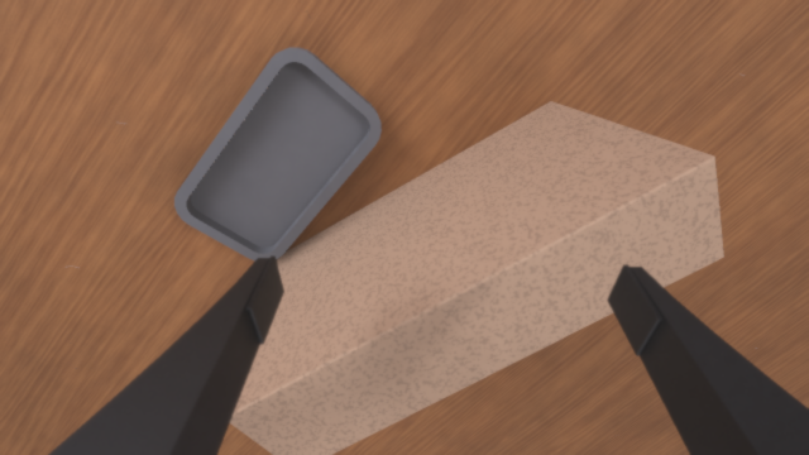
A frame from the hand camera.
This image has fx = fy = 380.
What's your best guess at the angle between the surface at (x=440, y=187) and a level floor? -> About 90 degrees
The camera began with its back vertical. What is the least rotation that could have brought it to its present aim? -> About 61 degrees
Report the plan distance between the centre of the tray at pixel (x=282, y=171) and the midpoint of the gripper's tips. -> About 0.065 meters
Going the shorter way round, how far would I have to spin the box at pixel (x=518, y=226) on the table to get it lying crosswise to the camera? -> About 28 degrees
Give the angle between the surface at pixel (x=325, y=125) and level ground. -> About 0 degrees
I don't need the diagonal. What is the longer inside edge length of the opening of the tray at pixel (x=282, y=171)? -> About 0.111 meters
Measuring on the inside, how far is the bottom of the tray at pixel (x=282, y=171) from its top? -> About 0.008 meters
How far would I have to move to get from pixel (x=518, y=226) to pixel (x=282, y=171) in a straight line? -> About 0.144 meters
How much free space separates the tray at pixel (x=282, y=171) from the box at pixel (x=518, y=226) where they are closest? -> About 0.004 meters
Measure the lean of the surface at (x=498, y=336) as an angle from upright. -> About 90 degrees
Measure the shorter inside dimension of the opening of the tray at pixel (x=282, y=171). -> About 0.057 meters
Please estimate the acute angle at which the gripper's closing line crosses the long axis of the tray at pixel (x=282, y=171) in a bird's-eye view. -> About 48 degrees
